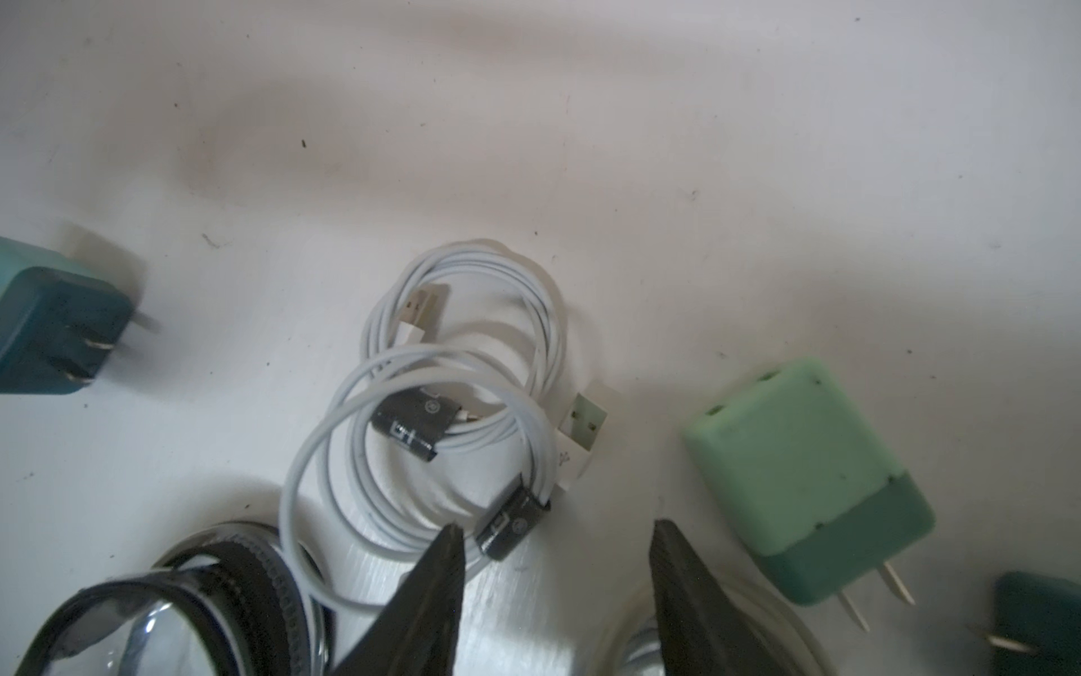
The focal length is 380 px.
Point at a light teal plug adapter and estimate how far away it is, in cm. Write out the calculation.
Position in the image: (823, 505)
Opposite edges: (746, 548), (890, 452)
Size in the image = √((890 - 746)² + (548 - 452)²) = 173 px
Actual size ≈ 4.2 cm
Depth = focal length × actual size / size in the image = 380 × 4.2 / 173 = 9.2 cm
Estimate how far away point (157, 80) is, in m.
0.175
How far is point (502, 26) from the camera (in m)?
0.160
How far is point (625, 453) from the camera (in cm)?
12.5
